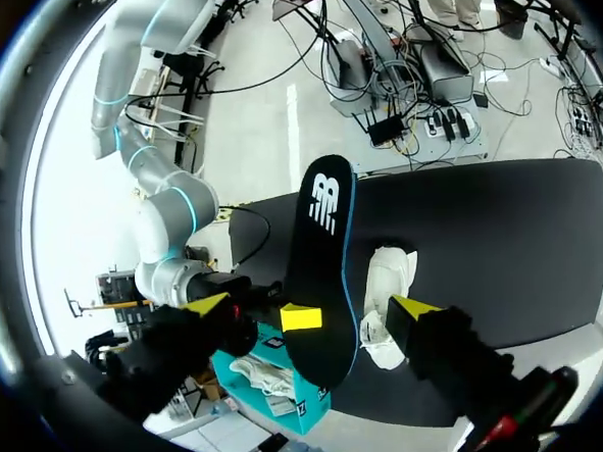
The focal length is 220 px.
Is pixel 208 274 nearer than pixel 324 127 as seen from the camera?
Yes

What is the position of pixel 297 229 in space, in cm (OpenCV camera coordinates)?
(-0.4, 0.3, 22.1)

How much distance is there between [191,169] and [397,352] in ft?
10.136

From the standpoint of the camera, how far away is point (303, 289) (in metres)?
0.214

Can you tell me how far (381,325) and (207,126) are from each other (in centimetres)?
292.5

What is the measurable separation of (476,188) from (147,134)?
10.342 feet

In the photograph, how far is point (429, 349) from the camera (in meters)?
0.056

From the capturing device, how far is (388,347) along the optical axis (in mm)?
354

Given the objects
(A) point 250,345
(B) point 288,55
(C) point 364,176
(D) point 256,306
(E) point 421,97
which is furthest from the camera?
(B) point 288,55

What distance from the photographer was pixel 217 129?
2274mm

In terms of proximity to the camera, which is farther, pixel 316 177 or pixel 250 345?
pixel 250 345

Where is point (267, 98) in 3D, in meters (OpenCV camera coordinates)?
(-0.326, -1.209, 1.771)

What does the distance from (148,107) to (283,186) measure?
7.944 feet

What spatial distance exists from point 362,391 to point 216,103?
10.078ft

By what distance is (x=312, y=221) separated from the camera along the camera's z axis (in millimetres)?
212

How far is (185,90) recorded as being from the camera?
8.359 feet

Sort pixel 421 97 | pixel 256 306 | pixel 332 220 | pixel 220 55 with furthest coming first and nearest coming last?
pixel 220 55
pixel 421 97
pixel 256 306
pixel 332 220

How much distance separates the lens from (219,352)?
25.58 inches

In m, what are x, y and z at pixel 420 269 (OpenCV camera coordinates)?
(0.246, 0.091, 0.389)

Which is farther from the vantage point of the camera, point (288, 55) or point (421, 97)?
point (288, 55)

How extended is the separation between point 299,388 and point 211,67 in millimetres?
3705

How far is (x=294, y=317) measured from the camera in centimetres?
19.9

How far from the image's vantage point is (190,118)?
2518mm
